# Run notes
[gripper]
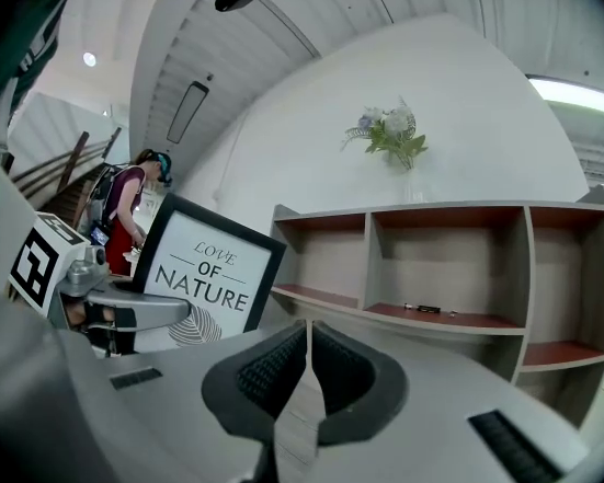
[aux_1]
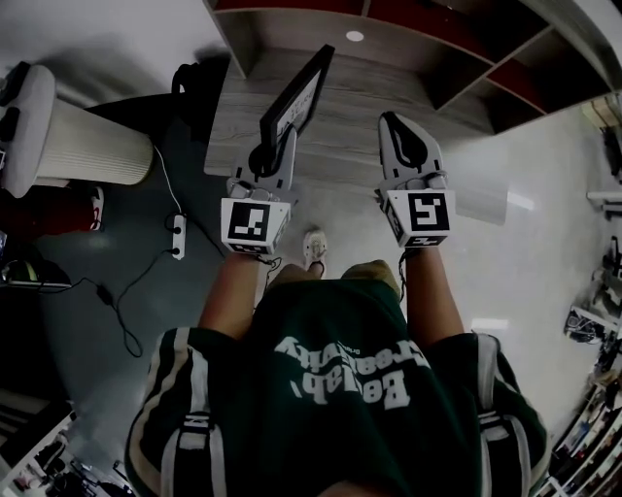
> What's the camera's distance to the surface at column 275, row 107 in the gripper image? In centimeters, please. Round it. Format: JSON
{"result_cm": 112}
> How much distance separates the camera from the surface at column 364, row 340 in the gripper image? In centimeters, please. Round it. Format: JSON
{"result_cm": 42}
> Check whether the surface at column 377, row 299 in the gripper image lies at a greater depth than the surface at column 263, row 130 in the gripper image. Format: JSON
{"result": false}
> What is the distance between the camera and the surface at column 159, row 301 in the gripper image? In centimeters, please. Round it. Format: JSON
{"result_cm": 13}
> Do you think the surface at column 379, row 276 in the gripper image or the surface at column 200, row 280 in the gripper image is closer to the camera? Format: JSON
{"result": "surface at column 200, row 280 in the gripper image"}
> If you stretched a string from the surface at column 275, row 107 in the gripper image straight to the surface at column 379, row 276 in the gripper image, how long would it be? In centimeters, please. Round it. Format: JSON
{"result_cm": 144}
